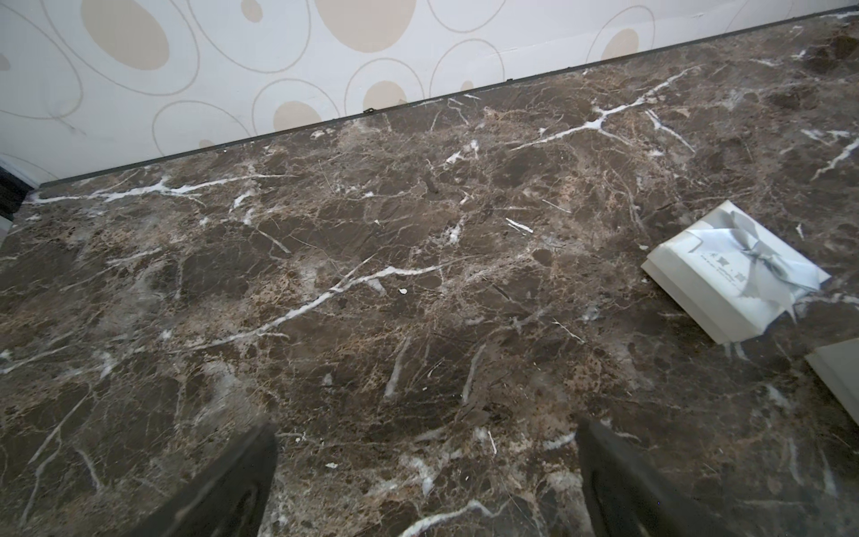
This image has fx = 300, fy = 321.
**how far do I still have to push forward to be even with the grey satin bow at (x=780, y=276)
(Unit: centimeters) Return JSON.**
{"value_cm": 10.9}

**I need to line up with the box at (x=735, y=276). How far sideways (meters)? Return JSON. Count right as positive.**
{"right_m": 0.205}

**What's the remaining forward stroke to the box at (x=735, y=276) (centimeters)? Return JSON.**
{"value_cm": 11.2}

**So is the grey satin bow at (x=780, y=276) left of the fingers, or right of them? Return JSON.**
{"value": "right"}

